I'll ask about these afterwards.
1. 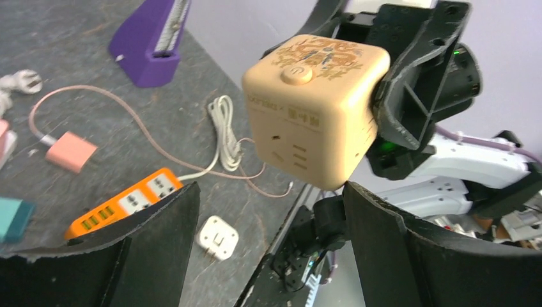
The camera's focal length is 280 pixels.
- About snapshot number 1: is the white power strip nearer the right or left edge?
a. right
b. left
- b.
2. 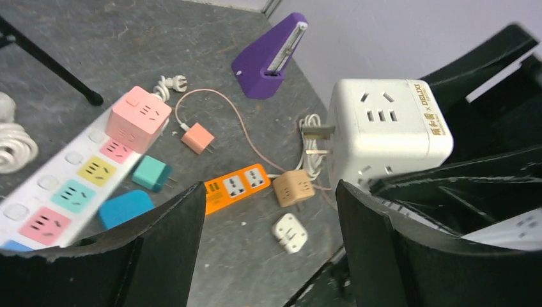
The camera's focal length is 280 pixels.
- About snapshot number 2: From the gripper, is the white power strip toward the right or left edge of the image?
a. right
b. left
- b.
